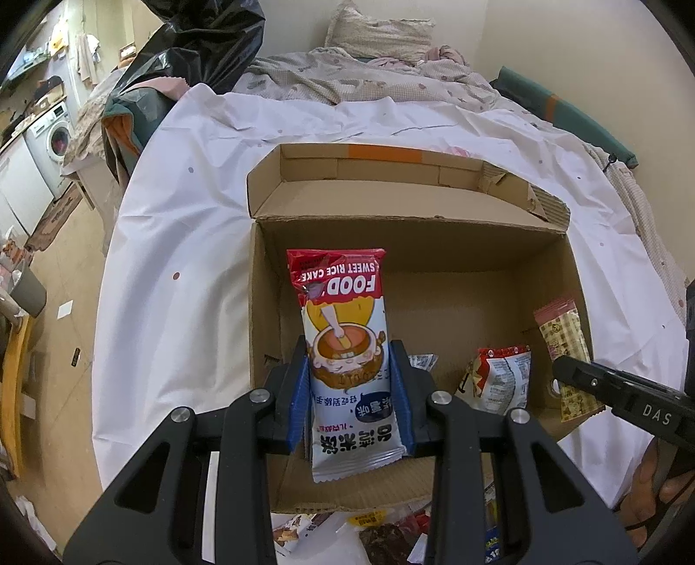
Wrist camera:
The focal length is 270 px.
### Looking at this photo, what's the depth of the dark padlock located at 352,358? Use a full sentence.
I can't spot any dark padlock.

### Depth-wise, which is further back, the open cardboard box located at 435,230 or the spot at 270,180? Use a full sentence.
Between the open cardboard box located at 435,230 and the spot at 270,180, the one lying at greater depth is the spot at 270,180.

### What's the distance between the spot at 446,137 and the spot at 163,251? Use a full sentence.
The spot at 446,137 and the spot at 163,251 sit about 62.5 cm from each other.

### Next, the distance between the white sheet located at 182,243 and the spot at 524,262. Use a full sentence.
The real-world distance between the white sheet located at 182,243 and the spot at 524,262 is approximately 42.3 cm.

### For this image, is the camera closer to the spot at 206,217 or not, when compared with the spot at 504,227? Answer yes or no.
no

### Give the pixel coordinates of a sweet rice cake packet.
343,343

